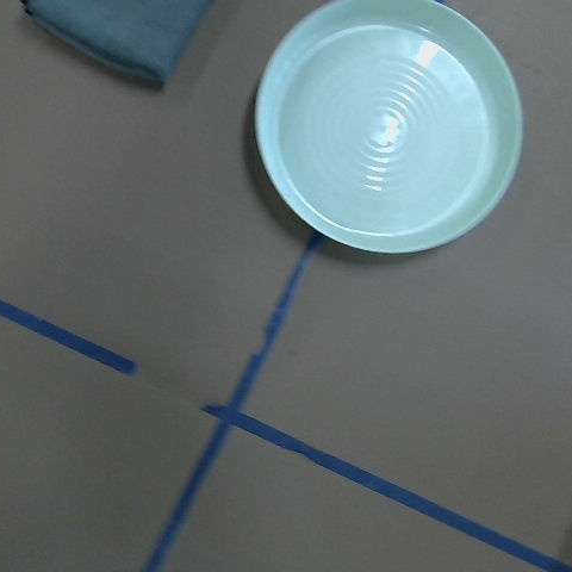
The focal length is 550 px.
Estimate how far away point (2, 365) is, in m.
0.369
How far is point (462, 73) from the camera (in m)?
0.396
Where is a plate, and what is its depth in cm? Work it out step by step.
Location: (390, 124)
Edge pixels: (256, 126), (521, 126)
Size in the image = 521 − 256 = 265 px
Actual size ≈ 18.8 cm
Distance = focal length × actual size / size in the image = 550 × 18.8 / 265 = 39.0 cm
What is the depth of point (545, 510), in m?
0.386
